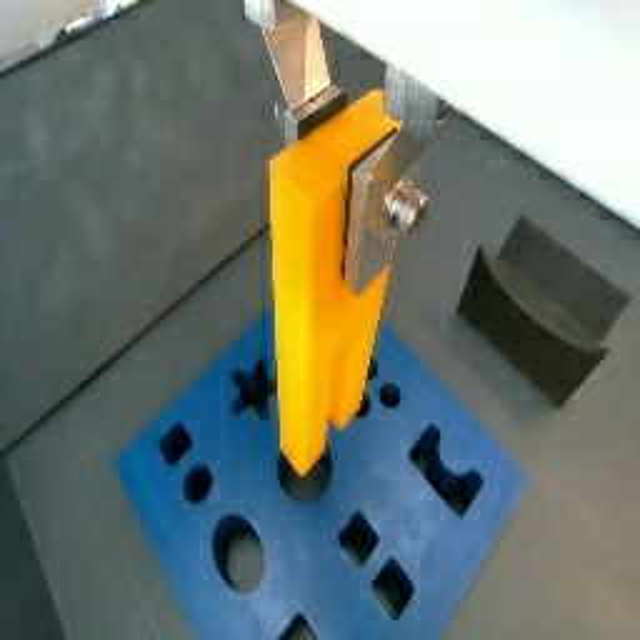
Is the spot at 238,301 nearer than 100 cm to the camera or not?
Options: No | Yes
Yes
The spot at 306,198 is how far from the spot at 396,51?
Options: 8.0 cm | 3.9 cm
3.9 cm
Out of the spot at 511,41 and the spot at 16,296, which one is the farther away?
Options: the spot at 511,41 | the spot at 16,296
the spot at 16,296
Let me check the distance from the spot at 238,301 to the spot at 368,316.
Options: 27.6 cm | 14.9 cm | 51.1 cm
27.6 cm
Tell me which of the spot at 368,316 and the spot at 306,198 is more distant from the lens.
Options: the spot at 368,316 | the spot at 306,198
the spot at 368,316
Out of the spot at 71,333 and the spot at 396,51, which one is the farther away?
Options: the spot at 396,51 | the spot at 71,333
the spot at 71,333
